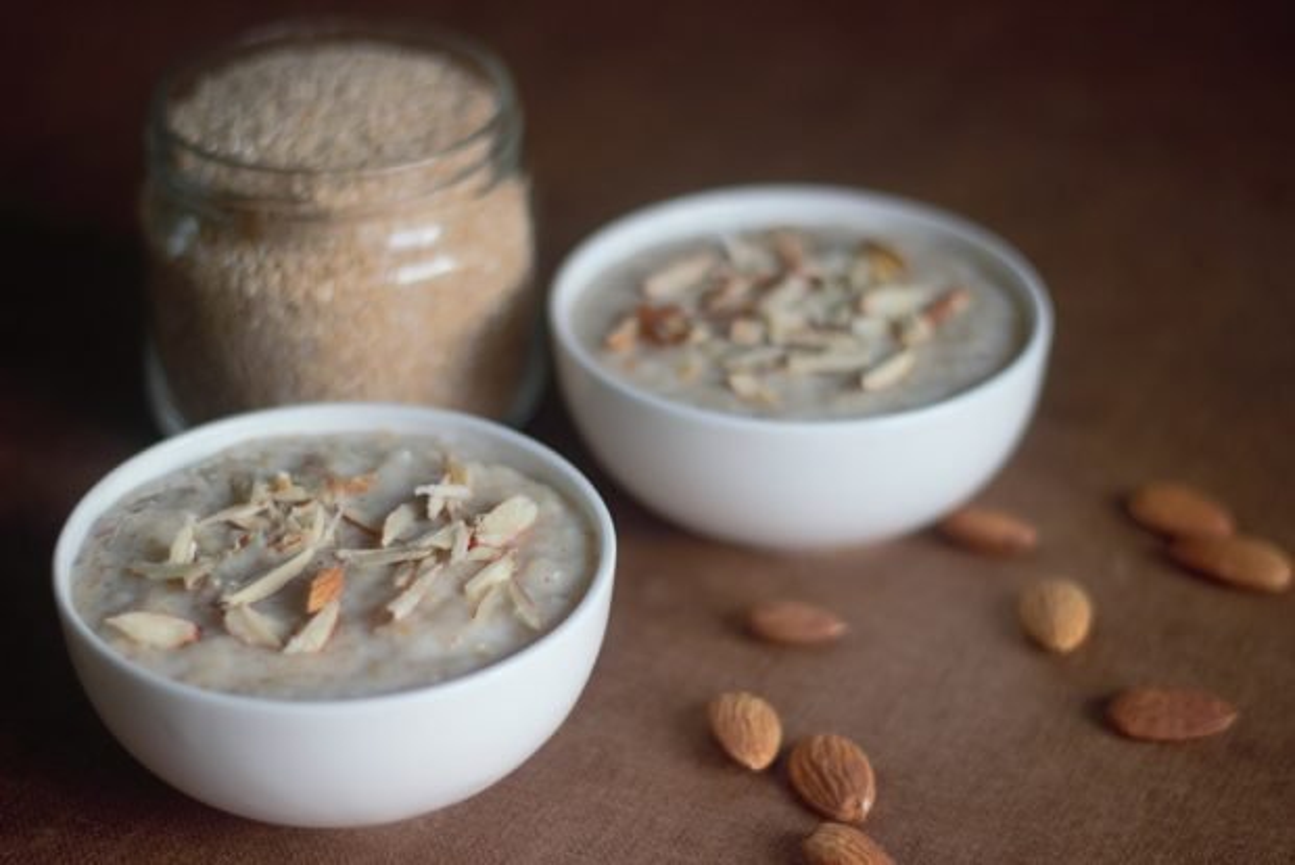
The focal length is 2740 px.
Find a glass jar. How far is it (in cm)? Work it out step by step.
Position in the image: (339, 228)
Edge pixels: (143, 199), (531, 253)
Span in pixels = sqrt((531 - 143)^2 + (253 - 199)^2) = 392 px
True span ≈ 8.5 cm
Depth = focal length * true span / span in pixels = 2740 * 8.5 / 392 = 59.4 cm
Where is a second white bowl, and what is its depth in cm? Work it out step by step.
Position in the image: (796, 454)
Edge pixels: (558, 375), (1030, 412)
Span in pixels = sqrt((1030 - 558)^2 + (412 - 375)^2) = 473 px
True span ≈ 10.1 cm
Depth = focal length * true span / span in pixels = 2740 * 10.1 / 473 = 58.5 cm
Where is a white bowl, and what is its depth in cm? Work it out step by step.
Position in the image: (351, 730)
Edge pixels: (84, 684), (598, 646)
Span in pixels = sqrt((598 - 84)^2 + (684 - 646)^2) = 515 px
True span ≈ 9.2 cm
Depth = focal length * true span / span in pixels = 2740 * 9.2 / 515 = 48.9 cm
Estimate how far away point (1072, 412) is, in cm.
66.0
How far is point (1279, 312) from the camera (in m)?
0.695
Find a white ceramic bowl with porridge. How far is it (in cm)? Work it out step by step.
Position in the image: (335, 609)
Edge pixels: (63, 625), (610, 592)
Span in pixels = sqrt((610 - 63)^2 + (625 - 592)^2) = 548 px
True span ≈ 10.1 cm
Depth = focal length * true span / span in pixels = 2740 * 10.1 / 548 = 50.5 cm
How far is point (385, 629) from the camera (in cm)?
49.6
